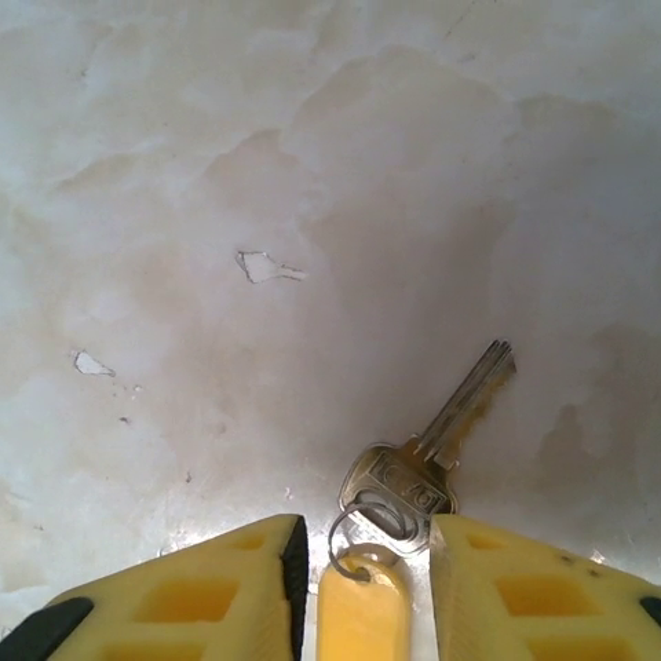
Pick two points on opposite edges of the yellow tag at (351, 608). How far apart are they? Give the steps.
Actual size ≈ 2.1 cm
Edge pixels: (317, 608), (409, 608)
Size in the image = 409 − 317 = 92 px
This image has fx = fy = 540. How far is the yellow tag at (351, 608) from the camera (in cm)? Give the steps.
Distance = focal length × actual size ÷ size in the image = 540 × 2.1 ÷ 92 = 12.3 cm
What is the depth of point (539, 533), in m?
0.116
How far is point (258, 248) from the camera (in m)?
0.123
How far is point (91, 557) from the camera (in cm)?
13.9
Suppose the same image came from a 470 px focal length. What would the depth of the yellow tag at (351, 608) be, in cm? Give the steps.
Distance = focal length × actual size ÷ size in the image = 470 × 2.1 ÷ 92 = 10.7 cm
